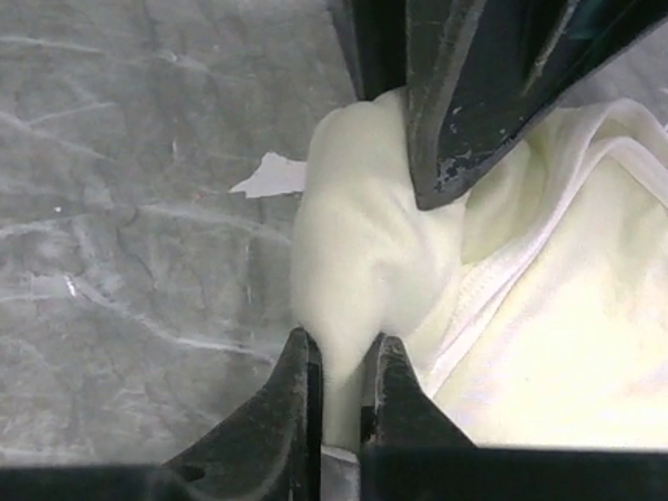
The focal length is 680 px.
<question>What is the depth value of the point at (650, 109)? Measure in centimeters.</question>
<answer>around 21.2cm</answer>
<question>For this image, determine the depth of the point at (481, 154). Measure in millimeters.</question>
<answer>around 145mm</answer>
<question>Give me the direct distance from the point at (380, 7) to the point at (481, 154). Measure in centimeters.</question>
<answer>around 3.8cm</answer>
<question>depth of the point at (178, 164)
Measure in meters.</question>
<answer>around 0.158m</answer>
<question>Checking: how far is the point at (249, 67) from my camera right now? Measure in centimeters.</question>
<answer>around 16.9cm</answer>
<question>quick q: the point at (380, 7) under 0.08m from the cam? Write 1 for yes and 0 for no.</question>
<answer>0</answer>
